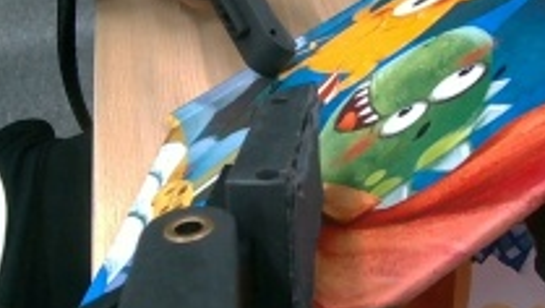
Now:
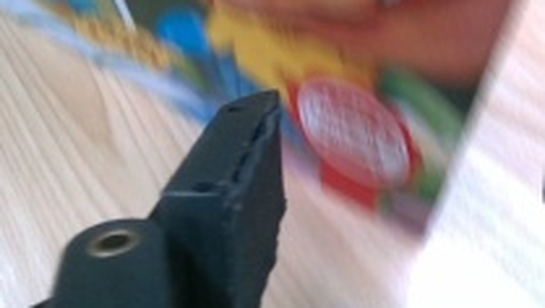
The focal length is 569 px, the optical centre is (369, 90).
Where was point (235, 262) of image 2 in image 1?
on the gripper
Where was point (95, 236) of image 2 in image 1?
on the gripper
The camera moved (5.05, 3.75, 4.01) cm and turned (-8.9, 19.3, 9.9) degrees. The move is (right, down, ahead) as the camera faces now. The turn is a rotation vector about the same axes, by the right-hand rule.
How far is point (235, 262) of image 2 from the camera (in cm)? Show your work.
Match in image 1: it moves with the camera, so can't triangulate
Estimated depth ≈ 7.0 cm
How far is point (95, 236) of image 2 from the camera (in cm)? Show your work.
Match in image 1: it moves with the camera, so can't triangulate
Estimated depth ≈ 6.6 cm
